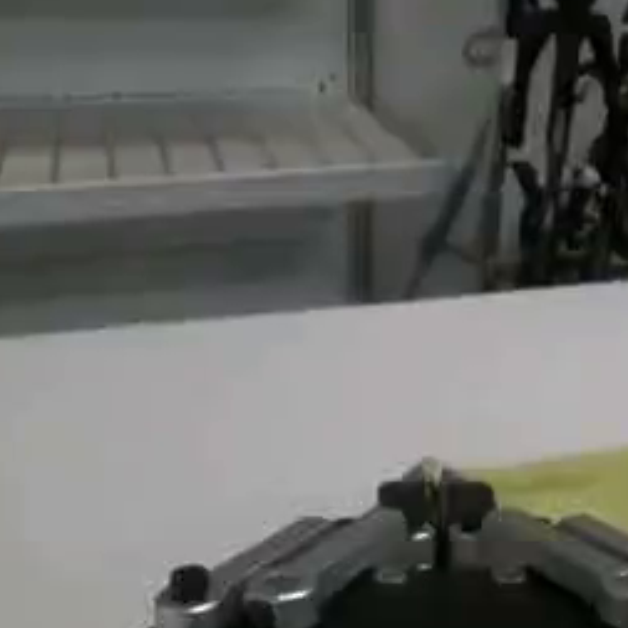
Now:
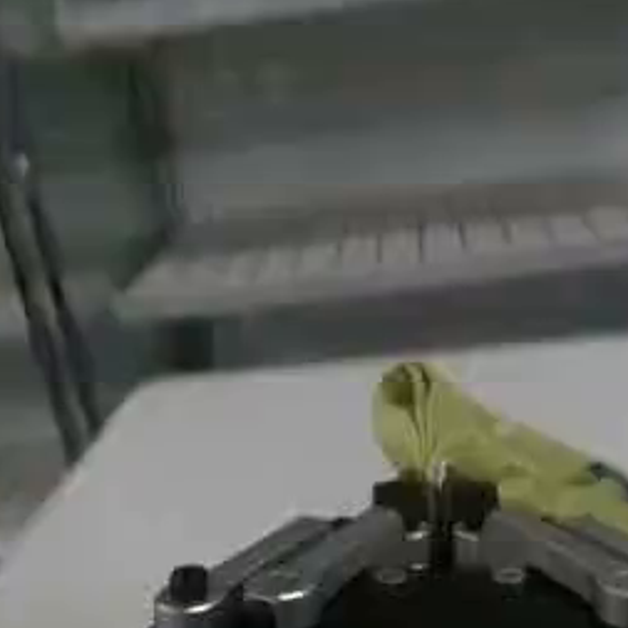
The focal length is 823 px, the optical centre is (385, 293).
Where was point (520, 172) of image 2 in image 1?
[148, 92]
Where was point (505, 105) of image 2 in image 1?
[130, 6]
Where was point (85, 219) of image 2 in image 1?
out of view
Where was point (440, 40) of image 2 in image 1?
out of view
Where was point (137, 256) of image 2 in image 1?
out of view
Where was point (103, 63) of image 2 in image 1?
out of view
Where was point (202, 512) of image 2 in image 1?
out of view
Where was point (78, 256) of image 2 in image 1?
out of view
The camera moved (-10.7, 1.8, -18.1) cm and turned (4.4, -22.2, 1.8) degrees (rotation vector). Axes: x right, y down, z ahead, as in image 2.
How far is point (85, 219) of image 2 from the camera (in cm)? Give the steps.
In image 1: out of view, so can't triangulate
Depth by eye ≈ 109.5 cm
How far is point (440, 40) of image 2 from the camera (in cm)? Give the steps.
In image 1: out of view, so can't triangulate
Depth by eye ≈ 134.9 cm
